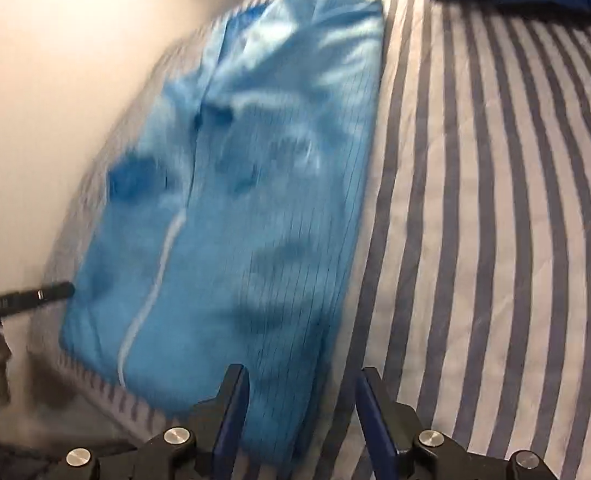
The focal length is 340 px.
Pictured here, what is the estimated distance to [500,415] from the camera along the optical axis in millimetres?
118

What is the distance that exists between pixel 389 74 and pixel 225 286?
226mm

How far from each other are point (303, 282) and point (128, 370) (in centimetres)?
15.3

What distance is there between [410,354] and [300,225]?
0.09 metres

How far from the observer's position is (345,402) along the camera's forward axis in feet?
0.52

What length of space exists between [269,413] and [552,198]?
0.20m

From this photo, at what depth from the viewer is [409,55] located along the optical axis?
0.875ft

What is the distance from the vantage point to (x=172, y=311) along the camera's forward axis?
0.733 feet

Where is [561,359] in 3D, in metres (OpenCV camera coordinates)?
(0.125, 0.050, 0.114)

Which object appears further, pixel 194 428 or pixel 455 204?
pixel 455 204

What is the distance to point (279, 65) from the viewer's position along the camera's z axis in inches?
11.45

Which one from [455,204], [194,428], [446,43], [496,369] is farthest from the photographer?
[446,43]

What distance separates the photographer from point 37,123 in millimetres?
464

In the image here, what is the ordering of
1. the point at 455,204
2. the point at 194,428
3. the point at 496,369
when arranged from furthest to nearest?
1. the point at 455,204
2. the point at 496,369
3. the point at 194,428

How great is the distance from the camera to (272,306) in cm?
17.9

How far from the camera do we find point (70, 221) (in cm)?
49.7

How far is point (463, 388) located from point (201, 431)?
122 millimetres

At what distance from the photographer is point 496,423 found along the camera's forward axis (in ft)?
0.38

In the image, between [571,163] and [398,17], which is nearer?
[571,163]

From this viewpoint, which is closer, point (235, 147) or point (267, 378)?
point (267, 378)

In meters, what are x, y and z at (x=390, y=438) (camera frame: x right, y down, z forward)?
(0.023, 0.048, 0.069)

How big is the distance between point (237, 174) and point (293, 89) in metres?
0.09

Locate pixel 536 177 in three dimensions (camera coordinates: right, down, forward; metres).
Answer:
(0.142, -0.042, 0.161)
